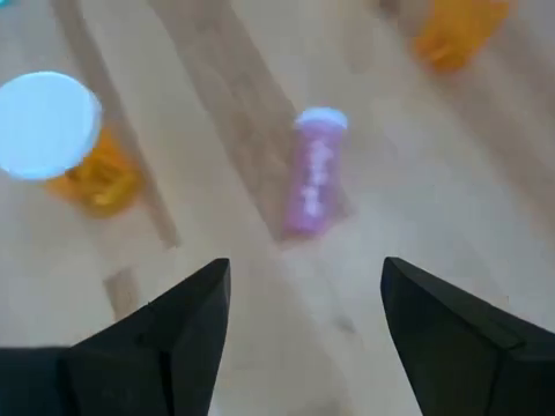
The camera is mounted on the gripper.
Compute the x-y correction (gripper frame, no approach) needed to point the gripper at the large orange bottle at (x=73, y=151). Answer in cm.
8.3 centimetres to the left and 2.7 centimetres up
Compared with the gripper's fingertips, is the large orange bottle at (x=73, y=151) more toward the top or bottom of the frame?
Top
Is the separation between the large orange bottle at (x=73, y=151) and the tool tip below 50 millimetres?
Nope
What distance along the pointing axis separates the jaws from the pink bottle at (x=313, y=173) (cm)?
10.8 centimetres
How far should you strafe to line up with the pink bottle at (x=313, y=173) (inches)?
0.5 inches to the right
